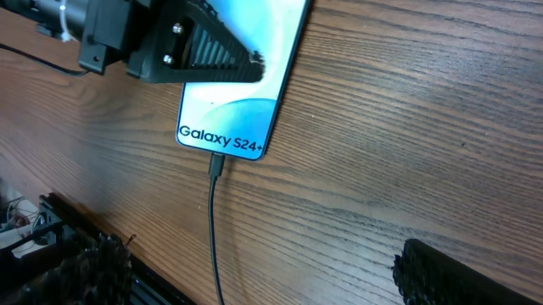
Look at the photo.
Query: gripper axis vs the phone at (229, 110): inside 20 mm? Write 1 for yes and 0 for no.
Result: 0
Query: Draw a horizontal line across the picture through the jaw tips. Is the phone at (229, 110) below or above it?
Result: above
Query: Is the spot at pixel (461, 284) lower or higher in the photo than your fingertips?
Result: lower
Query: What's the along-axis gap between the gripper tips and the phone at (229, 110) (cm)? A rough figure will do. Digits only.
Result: 15
